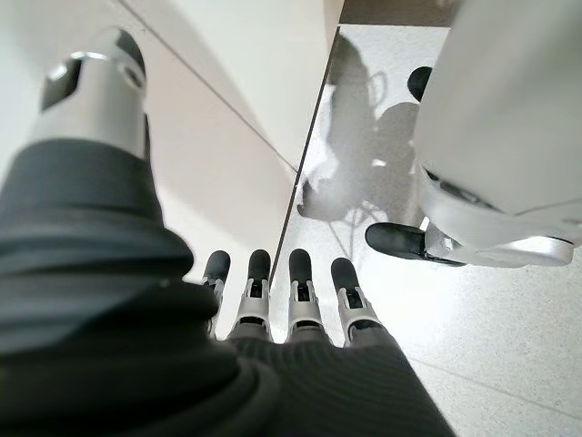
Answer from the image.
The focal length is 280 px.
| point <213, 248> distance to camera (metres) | 0.368 |
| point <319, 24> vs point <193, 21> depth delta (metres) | 0.281 |
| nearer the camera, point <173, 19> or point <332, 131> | point <173, 19> |
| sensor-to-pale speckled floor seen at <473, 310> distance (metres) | 0.579 |
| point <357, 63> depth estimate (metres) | 0.690 |
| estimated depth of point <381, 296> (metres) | 0.616 |
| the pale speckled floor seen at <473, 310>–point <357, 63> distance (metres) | 0.588 |
